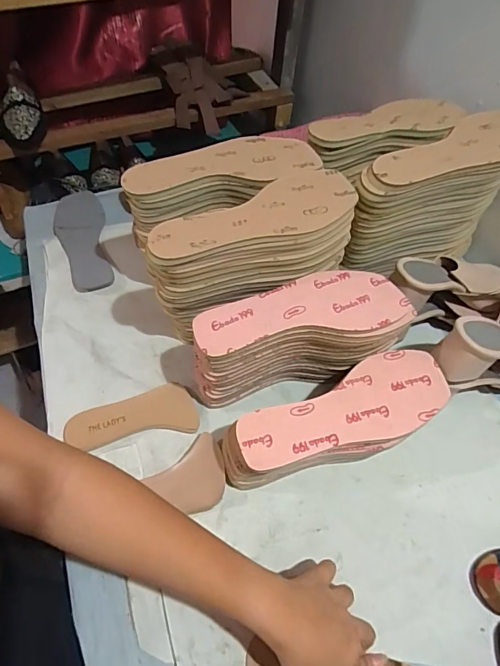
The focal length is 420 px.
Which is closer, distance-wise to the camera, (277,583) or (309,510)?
(277,583)

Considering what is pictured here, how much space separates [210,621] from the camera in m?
0.415

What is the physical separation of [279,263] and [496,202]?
393 mm

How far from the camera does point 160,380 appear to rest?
549 mm

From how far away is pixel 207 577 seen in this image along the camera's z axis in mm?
316

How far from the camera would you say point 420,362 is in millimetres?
490

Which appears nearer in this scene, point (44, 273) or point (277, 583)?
point (277, 583)

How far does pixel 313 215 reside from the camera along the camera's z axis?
44.6cm

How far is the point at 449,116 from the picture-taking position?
0.569 m

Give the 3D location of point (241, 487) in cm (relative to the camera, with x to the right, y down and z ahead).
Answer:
(-1.1, 16.8, 47.7)

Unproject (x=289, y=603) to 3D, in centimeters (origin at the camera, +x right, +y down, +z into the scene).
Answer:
(2.9, 20.7, 34.5)

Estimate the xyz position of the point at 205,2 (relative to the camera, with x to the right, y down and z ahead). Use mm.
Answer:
(-92, -694, 806)

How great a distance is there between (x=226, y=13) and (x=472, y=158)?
0.700m

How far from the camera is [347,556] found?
0.458 meters

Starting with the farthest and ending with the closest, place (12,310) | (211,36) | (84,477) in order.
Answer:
(12,310) → (211,36) → (84,477)

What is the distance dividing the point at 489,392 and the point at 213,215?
1.407ft

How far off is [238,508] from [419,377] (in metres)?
0.245

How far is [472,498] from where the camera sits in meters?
0.501

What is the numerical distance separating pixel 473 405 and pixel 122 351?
0.462 metres

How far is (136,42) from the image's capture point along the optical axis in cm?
87.7

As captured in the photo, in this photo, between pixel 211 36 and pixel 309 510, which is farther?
pixel 211 36

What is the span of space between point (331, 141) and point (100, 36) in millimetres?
680

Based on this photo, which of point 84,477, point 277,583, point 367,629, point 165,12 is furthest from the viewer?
point 165,12
